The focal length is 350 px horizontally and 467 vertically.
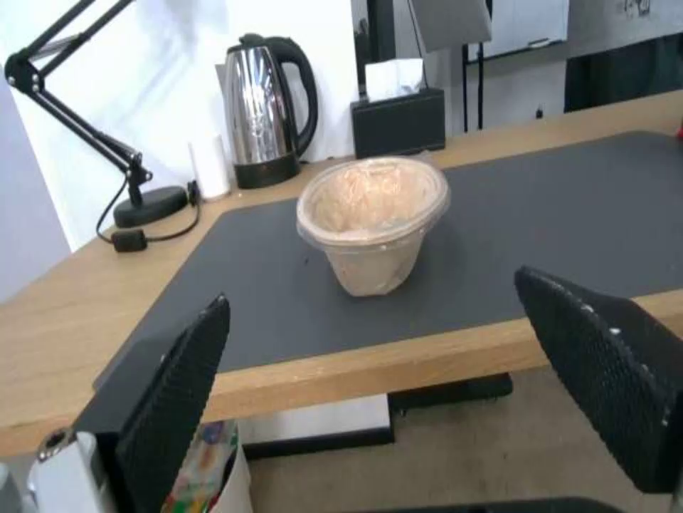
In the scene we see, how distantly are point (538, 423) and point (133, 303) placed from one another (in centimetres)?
128.4

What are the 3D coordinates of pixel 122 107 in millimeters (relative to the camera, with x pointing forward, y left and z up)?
(874, 556, 302)

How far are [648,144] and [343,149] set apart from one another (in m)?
0.598

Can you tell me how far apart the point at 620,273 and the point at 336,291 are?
0.253 m

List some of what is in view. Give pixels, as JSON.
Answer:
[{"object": "tan bowl", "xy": [372, 221]}]

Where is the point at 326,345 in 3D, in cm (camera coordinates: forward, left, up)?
(29.0, 1.2, -5.1)

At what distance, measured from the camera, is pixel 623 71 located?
1.101m

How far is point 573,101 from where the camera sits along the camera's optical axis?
4.225ft

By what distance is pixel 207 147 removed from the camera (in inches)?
27.74

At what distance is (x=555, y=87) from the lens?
9.707 feet

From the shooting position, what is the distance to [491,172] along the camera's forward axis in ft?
1.884

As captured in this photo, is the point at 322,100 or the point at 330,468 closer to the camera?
the point at 322,100

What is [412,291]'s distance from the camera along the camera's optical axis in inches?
13.08

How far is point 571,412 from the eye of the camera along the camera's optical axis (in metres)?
1.215

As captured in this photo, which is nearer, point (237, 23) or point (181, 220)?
point (181, 220)

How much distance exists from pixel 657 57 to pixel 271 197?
1.234m

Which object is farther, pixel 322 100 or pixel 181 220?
pixel 322 100

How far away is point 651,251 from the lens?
313 millimetres
